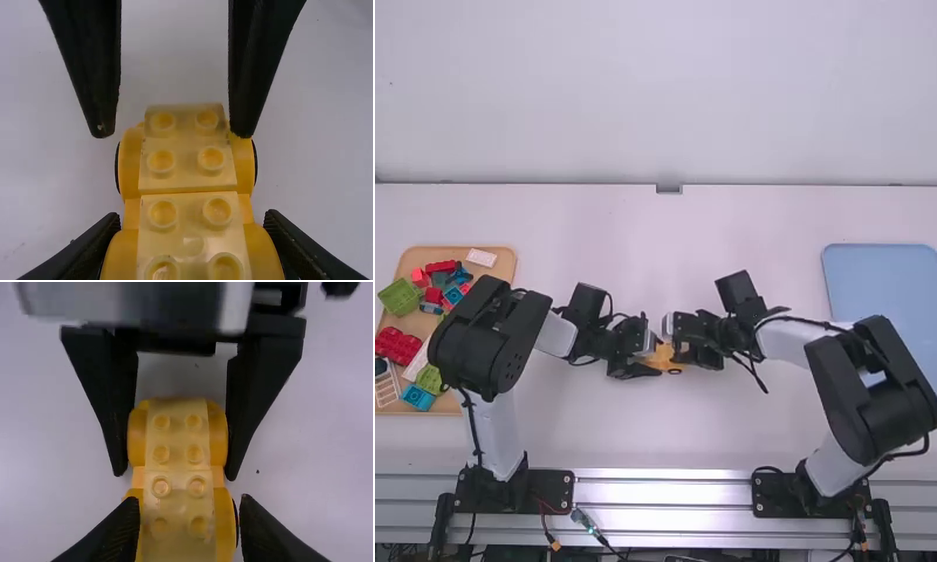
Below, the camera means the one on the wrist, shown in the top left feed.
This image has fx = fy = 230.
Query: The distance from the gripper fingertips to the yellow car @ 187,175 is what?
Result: 2.9 cm.
